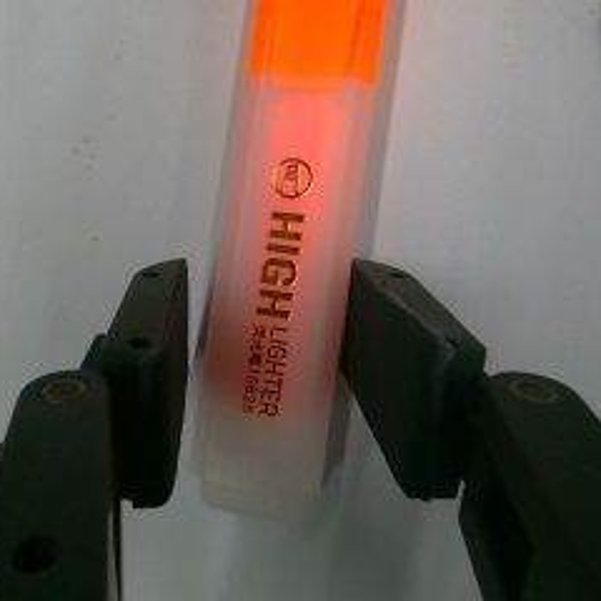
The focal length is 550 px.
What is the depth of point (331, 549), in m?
0.111
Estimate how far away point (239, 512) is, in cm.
10.3
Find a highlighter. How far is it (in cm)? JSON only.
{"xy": [266, 369], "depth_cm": 9.8}
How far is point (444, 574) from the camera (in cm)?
10.7
